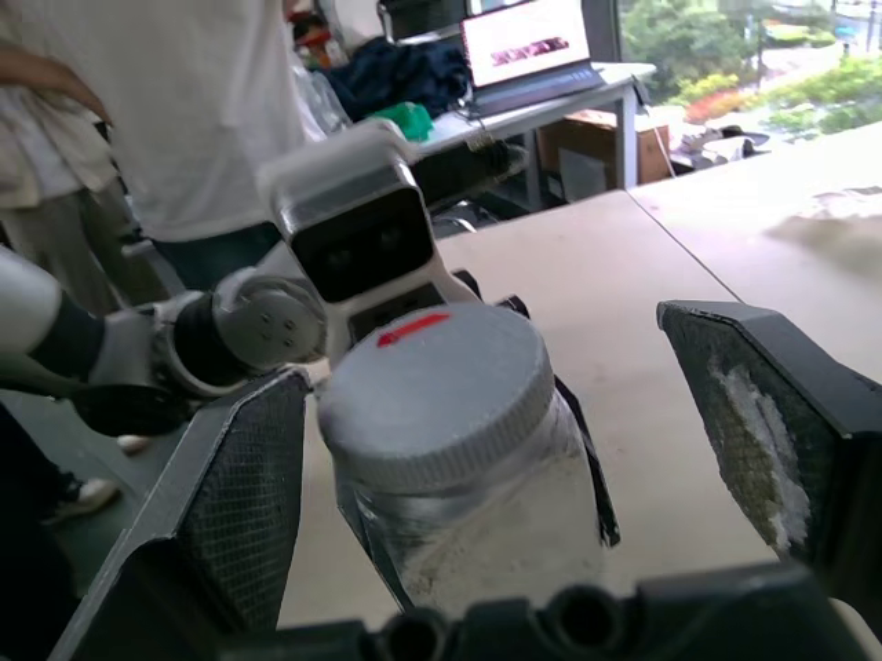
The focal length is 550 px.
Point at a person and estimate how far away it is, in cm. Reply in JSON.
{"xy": [167, 112], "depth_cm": 91.5}
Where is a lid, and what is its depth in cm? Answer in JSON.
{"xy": [433, 393], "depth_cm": 9.4}
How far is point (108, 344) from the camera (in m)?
0.31
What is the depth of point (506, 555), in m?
0.09
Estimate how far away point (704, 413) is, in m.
0.09
